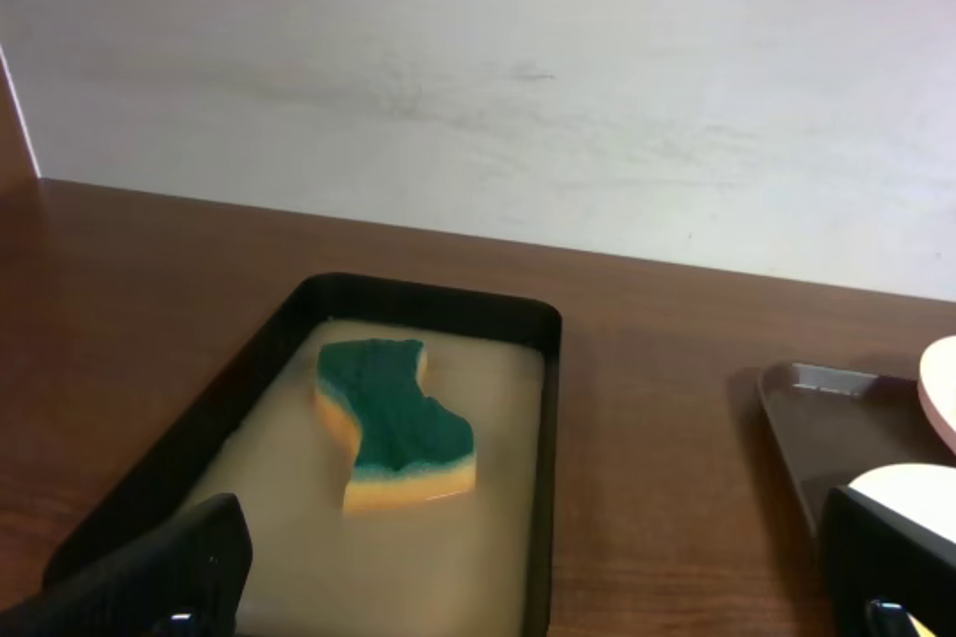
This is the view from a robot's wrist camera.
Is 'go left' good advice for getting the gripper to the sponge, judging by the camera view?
Yes.

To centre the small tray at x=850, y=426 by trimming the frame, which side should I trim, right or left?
Left.

